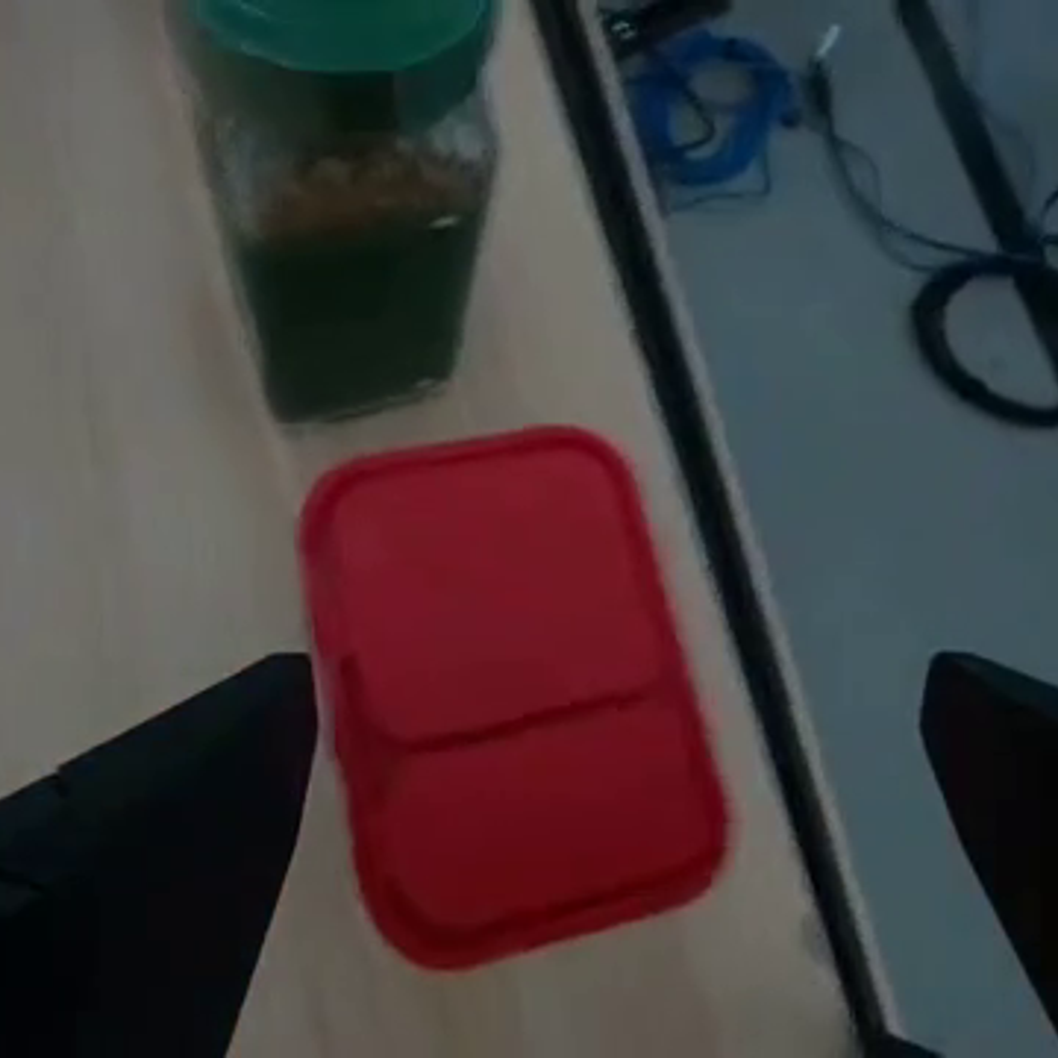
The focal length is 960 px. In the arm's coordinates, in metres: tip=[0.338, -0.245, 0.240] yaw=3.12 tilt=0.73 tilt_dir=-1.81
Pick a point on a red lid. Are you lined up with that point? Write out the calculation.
Red lid: at (518, 736)
Going straight down, the gripper lands at: (588, 717)
Error right in the image ≈ -0.009 m
Error up in the image ≈ -0.002 m
Image right, in the arm's axes = (cos(yaw), sin(yaw)) = (cos(3.12), sin(3.12)) = (-1.000, 0.022)
Image up, in the arm's axes = (-sin(yaw), cos(yaw)) = (-0.022, -1.000)
Move = error right · image right + error up · image up = -0.009 · (-1.000, 0.022) + (-0.002) · (-0.022, -1.000) = (0.009, 0.002) m
New position = tip + move = (0.338, -0.245) + (0.009, 0.002) = (0.347, -0.243) m
Distance to move = √(0.009² + 0.002²) = 0.009 m
Lined up (within 0.02 m)? 0.009 < 0.02, so yes
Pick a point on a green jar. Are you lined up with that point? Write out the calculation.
Green jar: at (342, 119)
Going straight down, the gripper lands at: (588, 717)
Error right in the image ≈ -0.037 m
Error up in the image ≈ 0.074 m
Image right, in the arm's axes = (cos(yaw), sin(yaw)) = (cos(3.12), sin(3.12)) = (-1.000, 0.022)
Image up, in the arm's axes = (-sin(yaw), cos(yaw)) = (-0.022, -1.000)
Move = error right · image right + error up · image up = -0.037 · (-1.000, 0.022) + 0.074 · (-0.022, -1.000) = (0.035, -0.075) m
New position = tip + move = (0.338, -0.245) + (0.035, -0.075) = (0.373, -0.320) m
Distance to move = √(0.035² + (-0.075)²) = 0.083 m
Lined up (within 0.02 m)? 0.083 ≥ 0.02, so no
